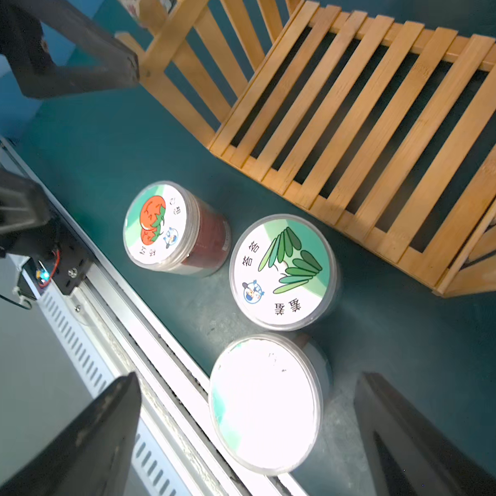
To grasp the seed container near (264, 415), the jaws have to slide right.
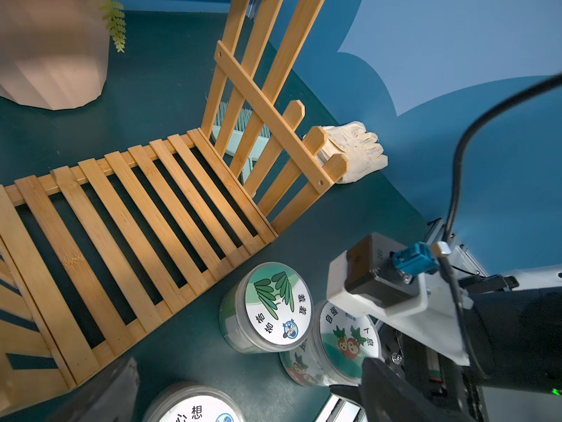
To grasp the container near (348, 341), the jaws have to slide right.
